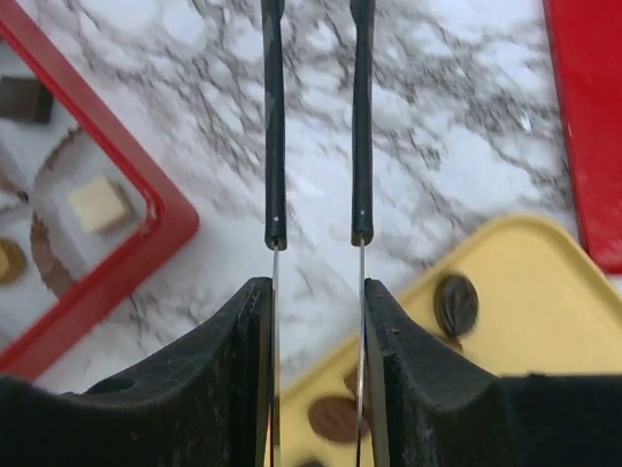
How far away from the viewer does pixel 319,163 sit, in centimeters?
~29.5 cm
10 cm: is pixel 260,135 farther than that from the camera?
Yes
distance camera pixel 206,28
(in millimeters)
~309 mm
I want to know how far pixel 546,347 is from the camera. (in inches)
~10.7 in
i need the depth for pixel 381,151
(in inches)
~11.5 in
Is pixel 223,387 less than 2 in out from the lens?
No
